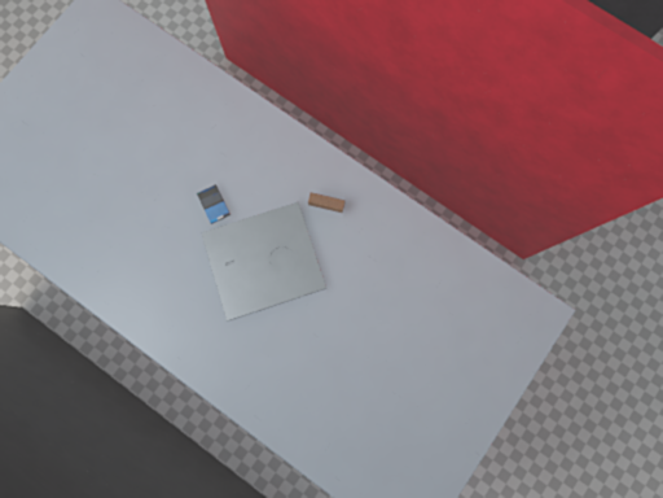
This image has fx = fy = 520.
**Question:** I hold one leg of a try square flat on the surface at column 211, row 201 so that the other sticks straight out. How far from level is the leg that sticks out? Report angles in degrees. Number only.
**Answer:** 90

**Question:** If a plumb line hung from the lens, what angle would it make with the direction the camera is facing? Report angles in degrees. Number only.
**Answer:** 10

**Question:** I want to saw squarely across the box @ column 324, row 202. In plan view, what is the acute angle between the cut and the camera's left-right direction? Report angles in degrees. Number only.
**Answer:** 77

